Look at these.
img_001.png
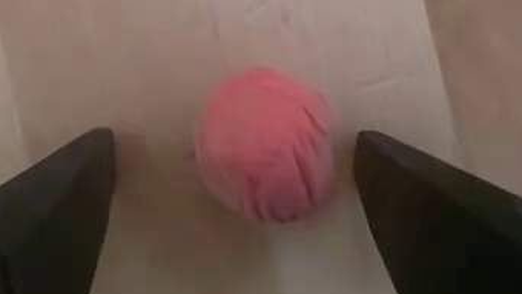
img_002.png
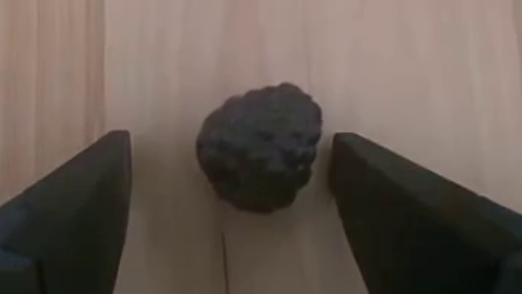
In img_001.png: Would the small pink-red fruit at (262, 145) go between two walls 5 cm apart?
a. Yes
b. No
a.
